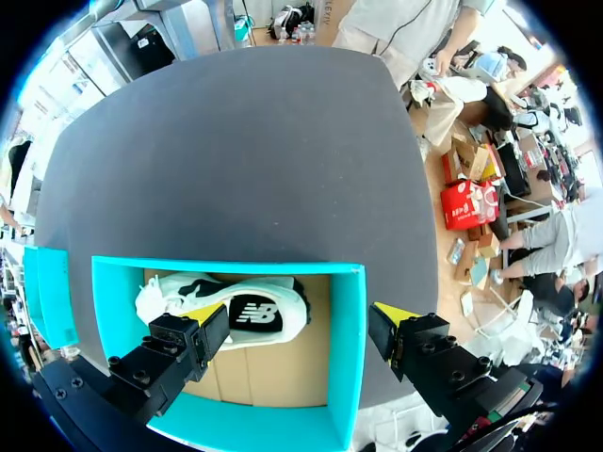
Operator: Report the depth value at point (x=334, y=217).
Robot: 342 mm.
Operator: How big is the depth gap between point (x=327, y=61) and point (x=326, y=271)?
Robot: 223 mm.
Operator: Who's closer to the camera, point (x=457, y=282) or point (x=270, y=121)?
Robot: Point (x=270, y=121).
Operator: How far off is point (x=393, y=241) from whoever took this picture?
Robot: 343 mm.
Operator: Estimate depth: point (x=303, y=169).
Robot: 352 mm.
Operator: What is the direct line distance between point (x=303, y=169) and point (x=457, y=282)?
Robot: 1492 mm.
